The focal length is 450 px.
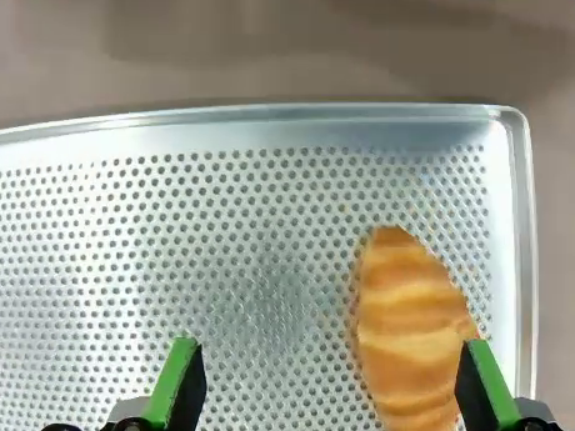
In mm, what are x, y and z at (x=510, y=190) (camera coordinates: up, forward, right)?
(17, 272, 146)

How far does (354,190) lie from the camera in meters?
0.267

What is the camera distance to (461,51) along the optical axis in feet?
0.903

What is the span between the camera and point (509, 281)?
10.63 inches

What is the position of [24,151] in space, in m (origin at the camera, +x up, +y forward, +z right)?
(0.041, 0.259, -0.172)

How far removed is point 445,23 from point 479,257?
160mm

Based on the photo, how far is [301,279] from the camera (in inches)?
10.39

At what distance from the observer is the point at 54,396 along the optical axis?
9.99 inches

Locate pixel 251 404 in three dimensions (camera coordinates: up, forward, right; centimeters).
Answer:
(-11.5, 26.0, -2.3)

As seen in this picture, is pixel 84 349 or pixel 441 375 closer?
pixel 441 375

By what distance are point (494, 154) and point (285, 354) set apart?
184 mm

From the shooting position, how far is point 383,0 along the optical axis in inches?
10.80

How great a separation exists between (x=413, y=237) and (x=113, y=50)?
0.219 metres

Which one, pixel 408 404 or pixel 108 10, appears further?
pixel 108 10

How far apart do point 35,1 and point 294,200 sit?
0.774 feet

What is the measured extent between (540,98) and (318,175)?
170 millimetres

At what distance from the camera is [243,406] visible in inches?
10.21

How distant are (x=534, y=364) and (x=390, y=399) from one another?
0.373ft

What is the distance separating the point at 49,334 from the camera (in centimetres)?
25.6

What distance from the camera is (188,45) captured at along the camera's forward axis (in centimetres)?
26.8
